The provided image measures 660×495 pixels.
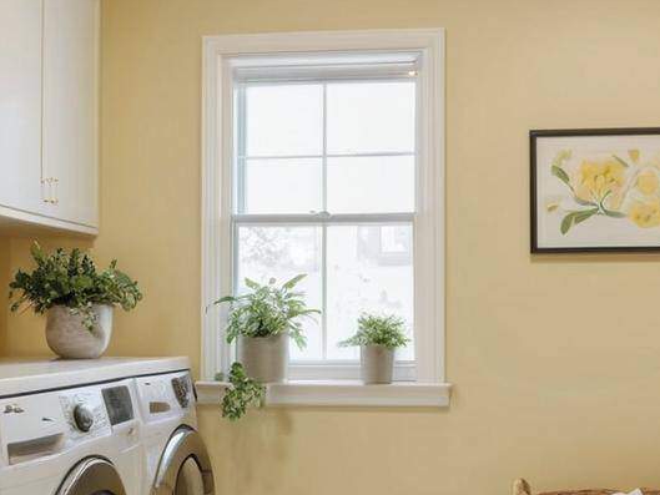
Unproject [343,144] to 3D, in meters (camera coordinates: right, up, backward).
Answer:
(0.07, 0.37, -2.90)

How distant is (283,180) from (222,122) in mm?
293

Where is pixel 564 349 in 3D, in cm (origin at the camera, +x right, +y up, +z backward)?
(82, -35, -256)

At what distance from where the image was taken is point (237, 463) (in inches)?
108

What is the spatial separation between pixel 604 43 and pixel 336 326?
1.38m

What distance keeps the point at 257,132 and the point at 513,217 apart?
3.33 ft

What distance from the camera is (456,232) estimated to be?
8.79 feet

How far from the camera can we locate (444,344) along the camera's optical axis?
2.64 m

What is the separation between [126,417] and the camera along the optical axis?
7.18 ft

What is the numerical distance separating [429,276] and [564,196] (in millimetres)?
545

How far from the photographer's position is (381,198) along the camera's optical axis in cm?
283

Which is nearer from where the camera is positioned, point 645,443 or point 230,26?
point 645,443

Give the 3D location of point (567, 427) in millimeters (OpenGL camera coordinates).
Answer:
(830, -624, -2529)

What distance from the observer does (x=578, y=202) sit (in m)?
2.59

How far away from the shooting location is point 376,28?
9.27 feet

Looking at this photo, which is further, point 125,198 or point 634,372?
point 125,198

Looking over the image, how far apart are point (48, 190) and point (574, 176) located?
174 cm

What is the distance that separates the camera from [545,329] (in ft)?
8.47

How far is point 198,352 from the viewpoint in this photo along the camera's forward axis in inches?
112

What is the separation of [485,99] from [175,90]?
1.13 m
